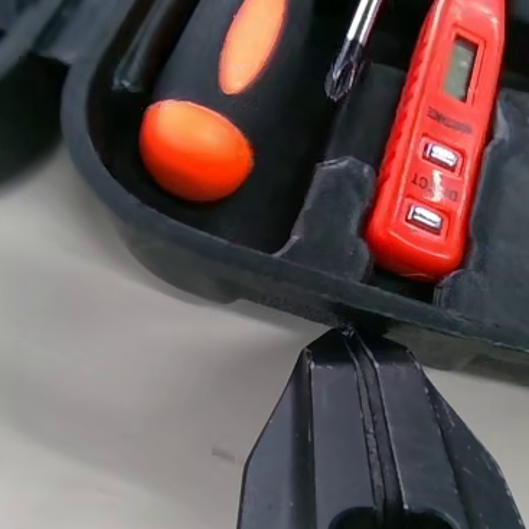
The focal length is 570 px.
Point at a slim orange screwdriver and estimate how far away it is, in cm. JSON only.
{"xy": [446, 131], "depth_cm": 10.8}
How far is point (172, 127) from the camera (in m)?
0.10
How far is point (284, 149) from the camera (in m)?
0.12
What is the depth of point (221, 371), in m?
0.11
